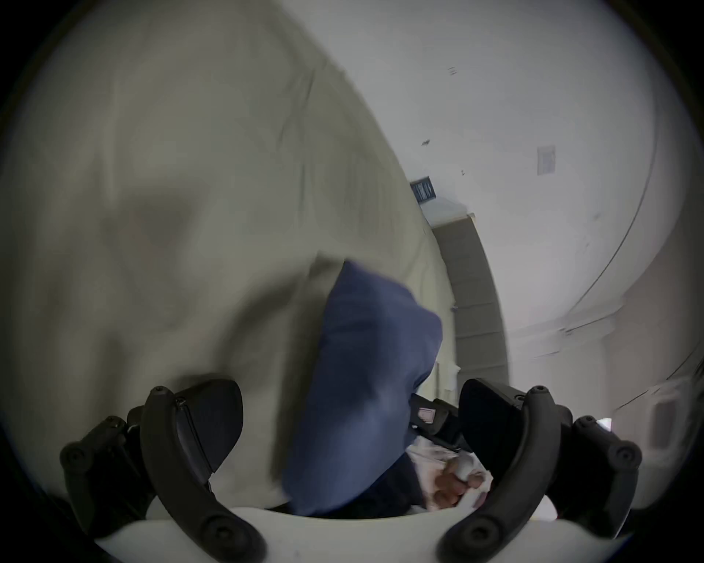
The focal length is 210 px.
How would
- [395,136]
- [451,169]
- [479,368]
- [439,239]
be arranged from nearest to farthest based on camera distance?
[479,368]
[395,136]
[451,169]
[439,239]

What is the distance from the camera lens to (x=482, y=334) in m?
0.86

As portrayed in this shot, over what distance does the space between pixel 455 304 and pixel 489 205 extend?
31.99 inches

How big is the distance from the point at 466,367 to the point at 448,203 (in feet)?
3.41

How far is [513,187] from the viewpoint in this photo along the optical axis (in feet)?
3.37

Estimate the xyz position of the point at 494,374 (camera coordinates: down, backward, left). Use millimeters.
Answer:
(422, -750, -651)

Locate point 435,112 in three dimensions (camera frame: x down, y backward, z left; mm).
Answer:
(-846, -754, -411)

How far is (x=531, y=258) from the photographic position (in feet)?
5.22

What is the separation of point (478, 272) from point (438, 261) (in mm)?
274

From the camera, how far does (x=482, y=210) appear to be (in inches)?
49.35

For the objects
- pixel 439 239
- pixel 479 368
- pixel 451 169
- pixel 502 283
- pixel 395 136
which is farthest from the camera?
pixel 502 283

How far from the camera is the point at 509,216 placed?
1.24 m

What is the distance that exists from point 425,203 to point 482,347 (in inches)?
38.00

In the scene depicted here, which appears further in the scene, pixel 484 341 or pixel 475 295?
pixel 475 295

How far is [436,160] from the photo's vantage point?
100.1 cm

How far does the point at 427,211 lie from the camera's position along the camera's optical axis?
1347 mm

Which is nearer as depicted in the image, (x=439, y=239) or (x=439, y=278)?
(x=439, y=278)

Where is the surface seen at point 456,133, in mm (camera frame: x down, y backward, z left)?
(-791, -835, -554)

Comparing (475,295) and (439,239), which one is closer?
(475,295)

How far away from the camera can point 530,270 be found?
5.792 feet

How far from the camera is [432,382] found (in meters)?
0.53

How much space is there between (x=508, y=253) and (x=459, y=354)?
1.36m

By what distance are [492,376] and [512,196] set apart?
1186mm
